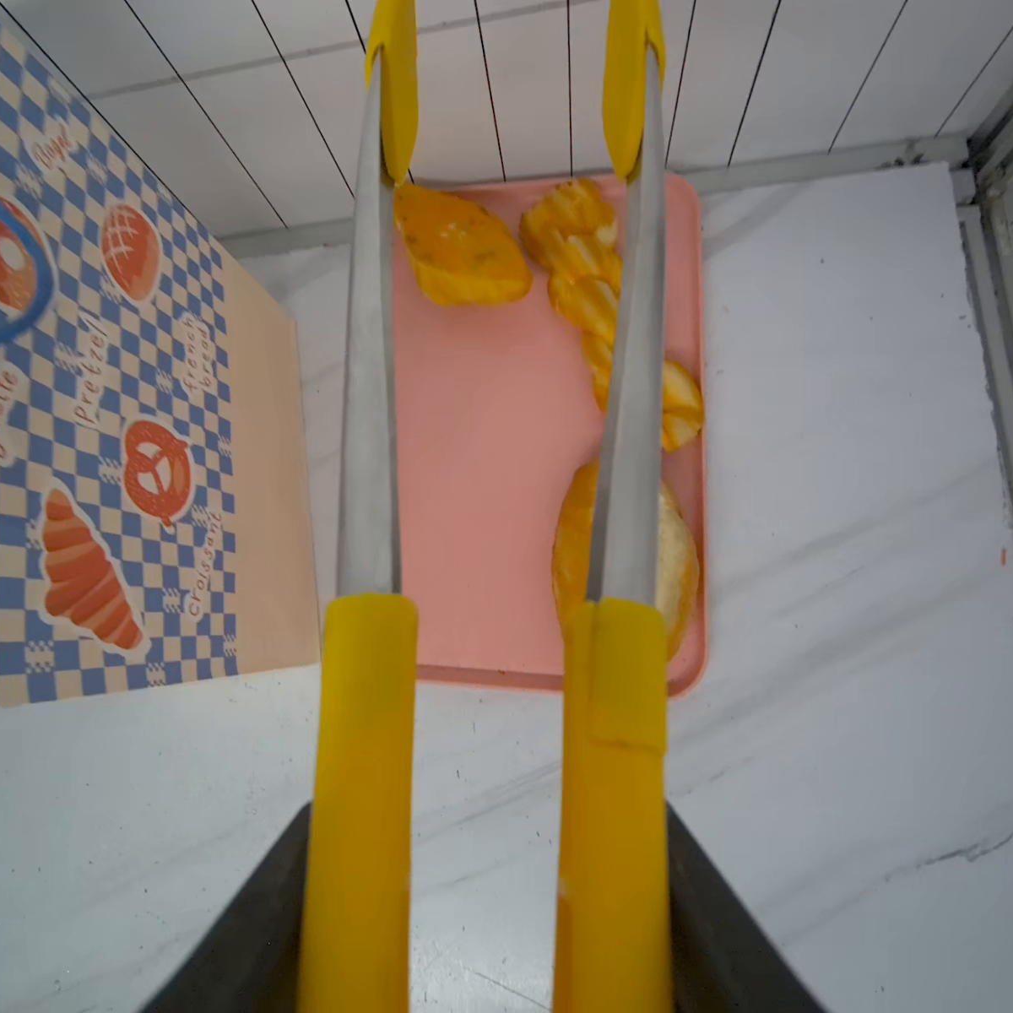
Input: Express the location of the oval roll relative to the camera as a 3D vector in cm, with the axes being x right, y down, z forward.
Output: (-1.9, -17.8, 42.1)
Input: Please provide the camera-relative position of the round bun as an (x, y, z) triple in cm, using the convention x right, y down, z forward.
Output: (12.1, 2.7, 35.2)
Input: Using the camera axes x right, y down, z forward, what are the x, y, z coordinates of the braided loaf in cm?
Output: (7.4, -17.3, 43.1)
